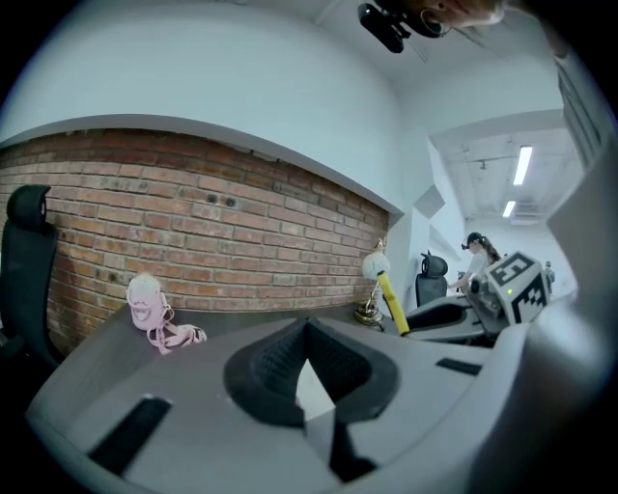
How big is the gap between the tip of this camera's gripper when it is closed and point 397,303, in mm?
113

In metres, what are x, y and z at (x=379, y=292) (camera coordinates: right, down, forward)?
(0.554, 0.354, 1.027)

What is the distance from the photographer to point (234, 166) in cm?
50.9

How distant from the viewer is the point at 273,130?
0.445 m

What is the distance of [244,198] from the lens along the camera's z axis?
544 mm

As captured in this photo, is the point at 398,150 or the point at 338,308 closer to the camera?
the point at 338,308

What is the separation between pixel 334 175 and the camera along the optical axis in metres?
0.633

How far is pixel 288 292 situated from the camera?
2.177 ft

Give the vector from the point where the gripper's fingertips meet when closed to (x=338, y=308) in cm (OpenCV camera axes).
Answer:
(16.6, 29.7, 67.4)

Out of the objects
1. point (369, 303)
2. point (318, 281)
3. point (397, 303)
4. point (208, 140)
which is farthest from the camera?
point (318, 281)

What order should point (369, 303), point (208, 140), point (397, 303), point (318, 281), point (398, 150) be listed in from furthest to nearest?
point (398, 150) > point (318, 281) > point (369, 303) > point (208, 140) > point (397, 303)

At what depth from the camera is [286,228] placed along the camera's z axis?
0.642 metres

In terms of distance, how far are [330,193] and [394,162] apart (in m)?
0.594

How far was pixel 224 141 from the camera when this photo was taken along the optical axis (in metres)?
0.437

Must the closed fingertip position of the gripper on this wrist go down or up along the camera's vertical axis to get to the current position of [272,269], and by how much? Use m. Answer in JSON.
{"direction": "down", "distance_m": 0.046}

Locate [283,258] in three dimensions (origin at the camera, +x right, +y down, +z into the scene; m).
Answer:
(-0.109, 0.050, 0.644)

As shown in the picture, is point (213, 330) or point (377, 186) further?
point (377, 186)

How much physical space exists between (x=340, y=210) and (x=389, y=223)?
515 mm

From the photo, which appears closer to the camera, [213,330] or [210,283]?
[213,330]

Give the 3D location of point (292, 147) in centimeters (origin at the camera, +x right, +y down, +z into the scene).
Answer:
(-5.9, -37.8, 48.6)

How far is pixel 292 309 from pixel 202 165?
0.739 m

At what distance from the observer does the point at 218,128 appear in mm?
367

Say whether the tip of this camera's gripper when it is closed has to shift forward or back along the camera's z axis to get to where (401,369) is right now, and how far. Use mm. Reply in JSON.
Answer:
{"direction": "back", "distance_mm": 69}

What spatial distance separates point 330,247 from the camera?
2.546 ft

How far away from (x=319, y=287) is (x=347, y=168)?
0.611 meters

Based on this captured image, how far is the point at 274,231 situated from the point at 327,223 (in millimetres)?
290

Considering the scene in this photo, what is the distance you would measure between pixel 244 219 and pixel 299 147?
35.9 cm
